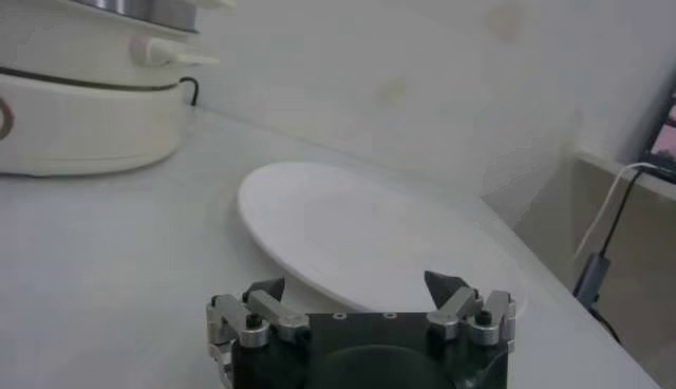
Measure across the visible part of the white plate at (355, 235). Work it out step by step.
Actual span ≈ 28.1 cm
Opposite edges: (239, 200), (525, 300)
Span in pixels = √((525 - 239)² + (300 - 200)²) = 303 px
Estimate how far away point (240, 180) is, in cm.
43.7
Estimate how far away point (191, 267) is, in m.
0.27
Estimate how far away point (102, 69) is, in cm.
28.9
